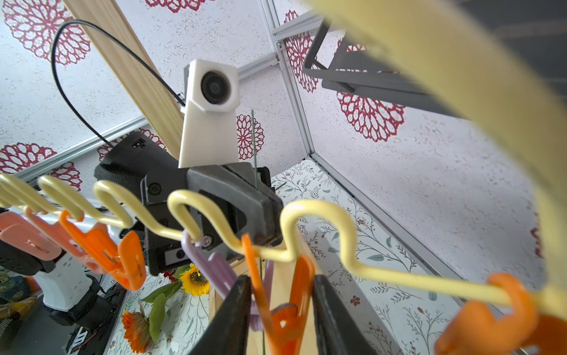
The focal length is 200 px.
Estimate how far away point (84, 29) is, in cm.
23.3
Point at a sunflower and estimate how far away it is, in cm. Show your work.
Pixel: (195, 284)
Edges: (184, 272), (203, 294)
Span in the image = sqrt((203 - 184)^2 + (294 - 272)^2) = 29 px
Physical span ≈ 7.0 cm
Distance from the camera = focal length * physical span / span in the image = 200 * 7.0 / 29 = 48.3 cm
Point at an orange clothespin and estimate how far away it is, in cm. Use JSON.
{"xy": [284, 337], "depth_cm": 8.8}
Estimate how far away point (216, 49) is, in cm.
63.1
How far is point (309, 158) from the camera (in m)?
0.82
